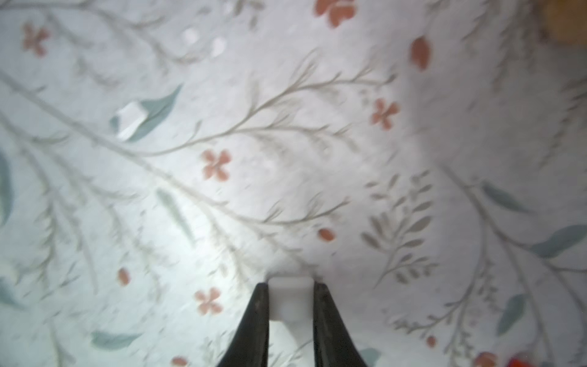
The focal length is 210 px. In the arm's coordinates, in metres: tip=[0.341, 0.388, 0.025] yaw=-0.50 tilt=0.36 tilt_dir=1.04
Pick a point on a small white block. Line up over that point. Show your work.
Small white block: at (289, 296)
Where the gripper would land: (292, 296)
Gap right in the image ≈ -0.002 m
Gap up in the image ≈ 0.001 m
Image right, in the arm's axes = (cos(yaw), sin(yaw)) = (cos(-0.50), sin(-0.50)) = (0.878, -0.479)
Image up, in the arm's axes = (-sin(yaw), cos(yaw)) = (0.479, 0.878)
Move = gap right × image right + gap up × image up = -0.002 × (0.878, -0.479) + 0.001 × (0.479, 0.878) = (-0.001, 0.002) m
New position = tip + move = (0.341, 0.388) + (-0.001, 0.002) = (0.340, 0.390) m
Distance to move = √((-0.001)² + 0.002²) = 0.002 m
Lined up before the move (within 0.02 m)? 0.002 < 0.02, so yes
